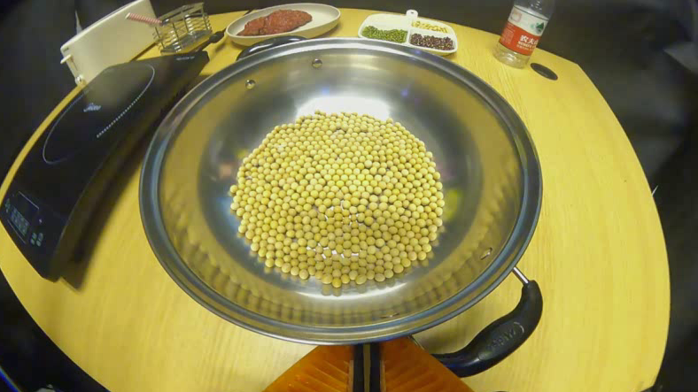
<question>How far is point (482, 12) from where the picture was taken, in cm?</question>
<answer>42.7</answer>
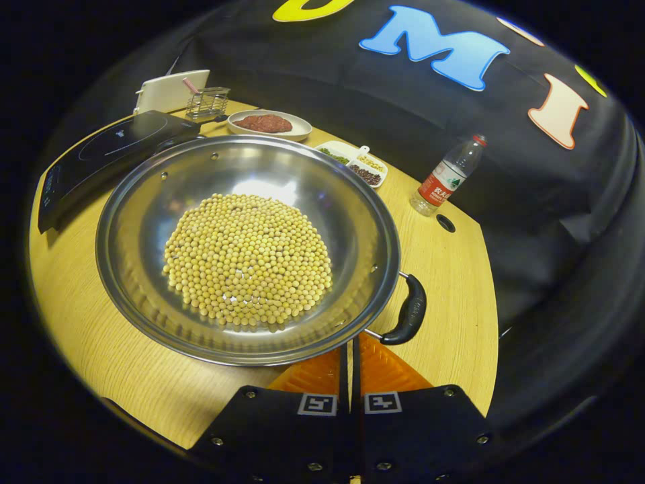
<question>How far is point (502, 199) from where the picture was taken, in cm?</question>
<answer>43.0</answer>
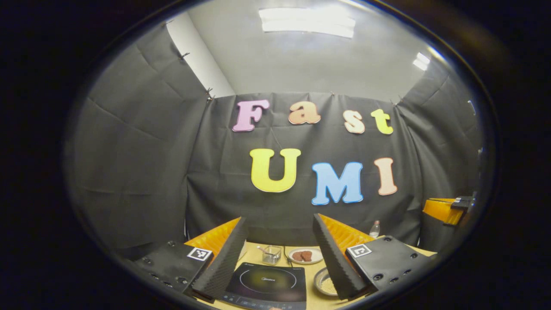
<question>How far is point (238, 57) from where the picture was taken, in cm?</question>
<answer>171.7</answer>
